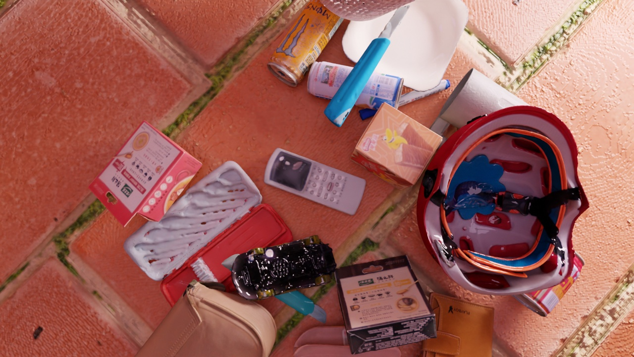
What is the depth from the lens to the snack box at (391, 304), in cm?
62.3
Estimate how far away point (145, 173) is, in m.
0.621
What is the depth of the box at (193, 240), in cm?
65.4
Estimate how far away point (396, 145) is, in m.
0.609
